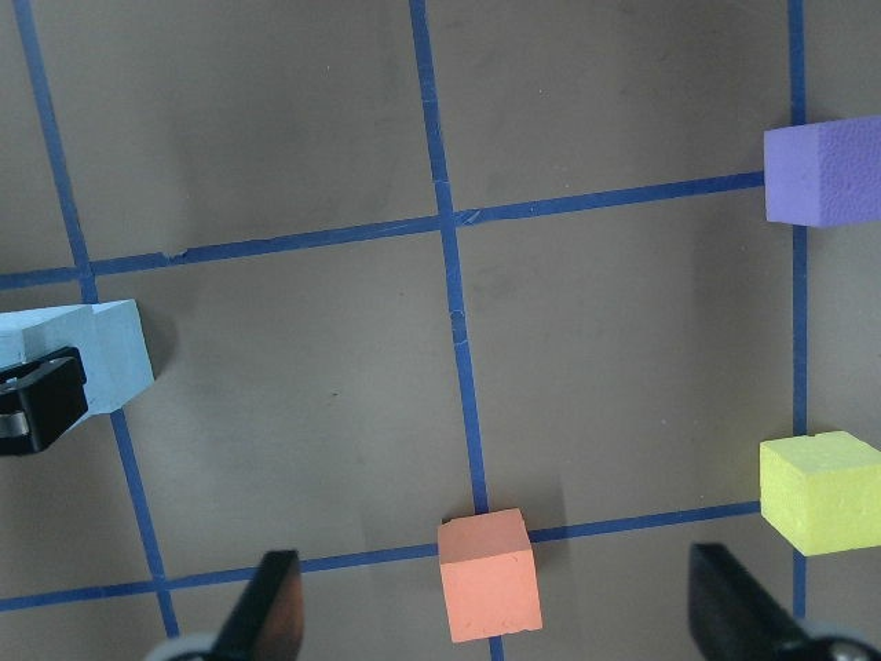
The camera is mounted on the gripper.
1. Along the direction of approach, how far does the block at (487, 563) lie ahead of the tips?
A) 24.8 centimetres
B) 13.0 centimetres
A)
